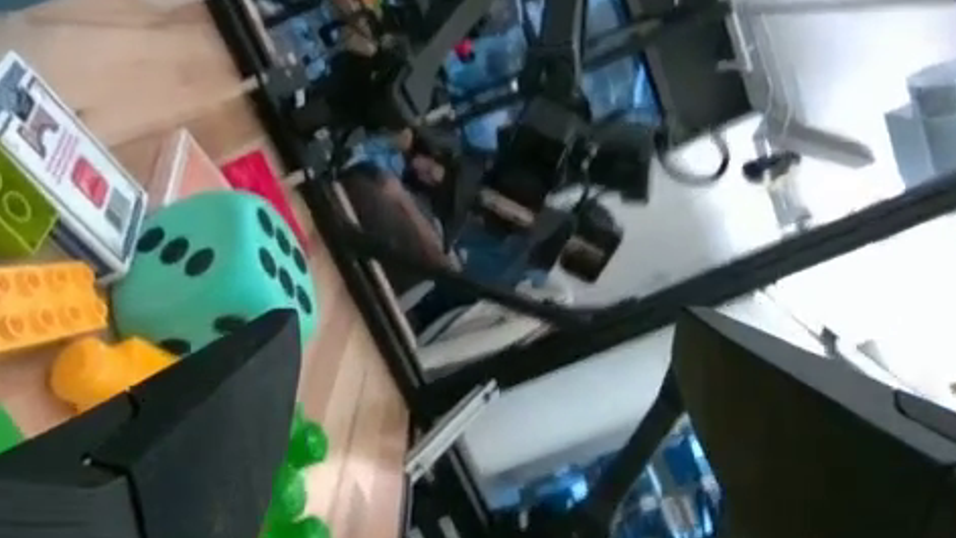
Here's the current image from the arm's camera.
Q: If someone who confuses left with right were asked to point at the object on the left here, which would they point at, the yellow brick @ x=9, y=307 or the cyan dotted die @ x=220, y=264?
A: the cyan dotted die
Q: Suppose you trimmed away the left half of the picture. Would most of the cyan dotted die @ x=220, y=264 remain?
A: no
